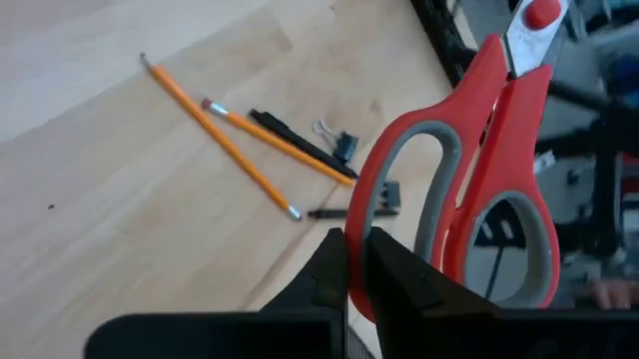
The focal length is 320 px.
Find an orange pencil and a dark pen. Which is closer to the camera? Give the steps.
Orange pencil: at (161, 75), depth ≈ 24.8 cm
Dark pen: at (267, 120), depth ≈ 30.2 cm
Comparison: 24.8 < 30.2
Closer: orange pencil
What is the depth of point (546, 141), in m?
0.551
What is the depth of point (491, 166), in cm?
10.9
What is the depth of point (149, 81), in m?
0.243
